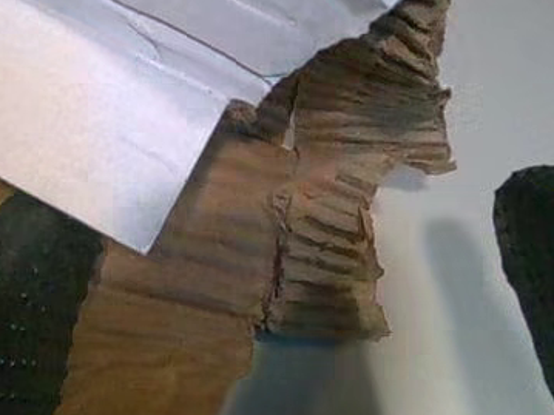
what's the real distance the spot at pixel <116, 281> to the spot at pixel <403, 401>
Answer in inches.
2.3 inches.
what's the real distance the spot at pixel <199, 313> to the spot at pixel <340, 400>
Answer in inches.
1.3 inches.
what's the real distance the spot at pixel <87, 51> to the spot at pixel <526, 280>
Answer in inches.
2.8 inches.
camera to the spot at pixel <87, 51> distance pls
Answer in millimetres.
84 millimetres.
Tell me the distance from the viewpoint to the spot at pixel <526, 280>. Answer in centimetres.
9.4 centimetres.
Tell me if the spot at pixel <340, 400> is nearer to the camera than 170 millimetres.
Yep.
